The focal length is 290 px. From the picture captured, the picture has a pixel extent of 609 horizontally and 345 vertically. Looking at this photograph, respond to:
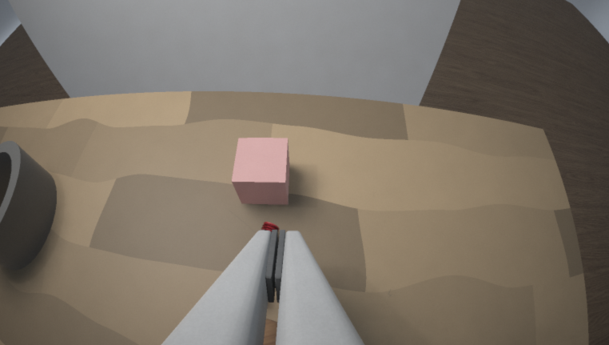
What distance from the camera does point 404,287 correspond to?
15.0 cm

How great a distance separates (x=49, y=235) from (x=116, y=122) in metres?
0.114

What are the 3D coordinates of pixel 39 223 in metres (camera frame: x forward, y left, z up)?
(0.149, 0.202, -0.038)

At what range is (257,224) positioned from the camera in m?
0.170

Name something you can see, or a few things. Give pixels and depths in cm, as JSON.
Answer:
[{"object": "block", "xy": [262, 170], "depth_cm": 15.5}]

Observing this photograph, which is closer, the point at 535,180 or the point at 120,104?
the point at 535,180

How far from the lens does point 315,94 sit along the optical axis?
65.4cm

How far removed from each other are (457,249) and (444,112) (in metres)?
0.117

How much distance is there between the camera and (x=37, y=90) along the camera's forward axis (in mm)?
1403

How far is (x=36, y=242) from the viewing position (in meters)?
0.146

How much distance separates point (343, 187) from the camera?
183mm

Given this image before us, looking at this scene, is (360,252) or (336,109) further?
(336,109)

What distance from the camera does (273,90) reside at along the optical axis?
65.6cm

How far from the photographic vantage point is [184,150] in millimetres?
197

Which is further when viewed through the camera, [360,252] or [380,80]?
[380,80]

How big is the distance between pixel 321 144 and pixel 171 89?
0.616 metres

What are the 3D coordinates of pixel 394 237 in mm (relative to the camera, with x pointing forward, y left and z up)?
(166, -55, -39)

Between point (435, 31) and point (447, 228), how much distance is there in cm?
45.6
